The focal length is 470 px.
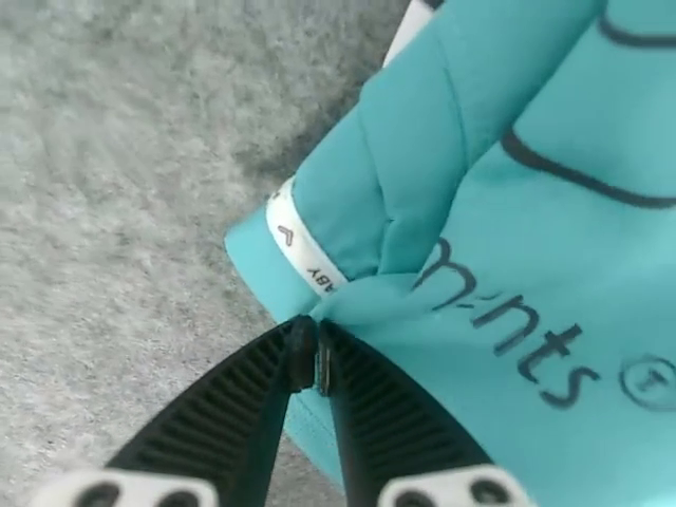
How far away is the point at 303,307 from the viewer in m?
0.13

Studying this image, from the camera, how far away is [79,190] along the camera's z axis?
0.504 ft

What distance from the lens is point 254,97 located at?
0.13 m

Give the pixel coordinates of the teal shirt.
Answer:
[507,211]

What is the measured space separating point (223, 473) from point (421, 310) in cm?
6.3

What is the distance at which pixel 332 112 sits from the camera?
0.14 meters

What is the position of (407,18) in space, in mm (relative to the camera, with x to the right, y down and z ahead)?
(14, -56, 113)

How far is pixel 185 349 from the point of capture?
19.2 cm

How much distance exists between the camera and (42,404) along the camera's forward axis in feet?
0.71

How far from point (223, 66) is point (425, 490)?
11.3 centimetres

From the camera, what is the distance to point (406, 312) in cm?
12.4

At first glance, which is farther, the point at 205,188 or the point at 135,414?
the point at 135,414

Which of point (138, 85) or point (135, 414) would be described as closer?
point (138, 85)

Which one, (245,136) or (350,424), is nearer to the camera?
(350,424)

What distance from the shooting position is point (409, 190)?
0.12 meters

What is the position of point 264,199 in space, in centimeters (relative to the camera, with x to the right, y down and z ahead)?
(-2.7, -1.7, 15.1)

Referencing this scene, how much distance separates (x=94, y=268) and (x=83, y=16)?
85 millimetres

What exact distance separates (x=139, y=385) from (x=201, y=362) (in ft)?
0.11
